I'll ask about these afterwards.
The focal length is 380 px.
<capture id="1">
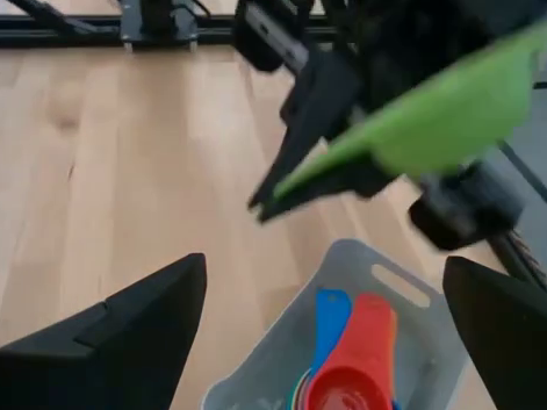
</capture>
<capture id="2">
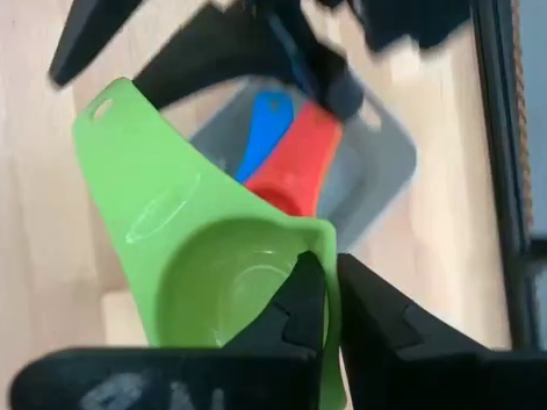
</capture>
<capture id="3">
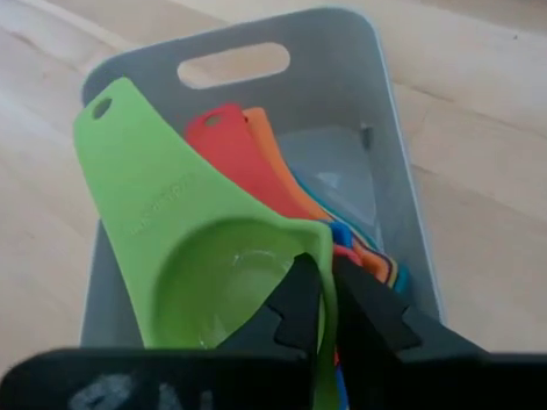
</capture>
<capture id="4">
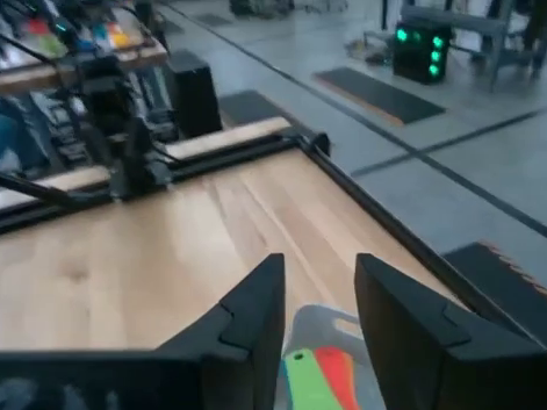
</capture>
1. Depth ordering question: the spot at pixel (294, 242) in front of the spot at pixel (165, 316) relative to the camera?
Nope
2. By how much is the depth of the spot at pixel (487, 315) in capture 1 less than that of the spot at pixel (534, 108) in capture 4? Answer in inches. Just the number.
104.0
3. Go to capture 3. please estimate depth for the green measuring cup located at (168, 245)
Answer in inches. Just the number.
4.3
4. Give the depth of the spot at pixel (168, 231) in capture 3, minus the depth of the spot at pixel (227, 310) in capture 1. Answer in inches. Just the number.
-10.3
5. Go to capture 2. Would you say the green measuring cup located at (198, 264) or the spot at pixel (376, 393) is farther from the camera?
green measuring cup located at (198, 264)
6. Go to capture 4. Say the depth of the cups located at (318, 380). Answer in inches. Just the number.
14.1
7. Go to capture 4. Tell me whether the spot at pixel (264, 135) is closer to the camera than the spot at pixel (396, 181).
Yep
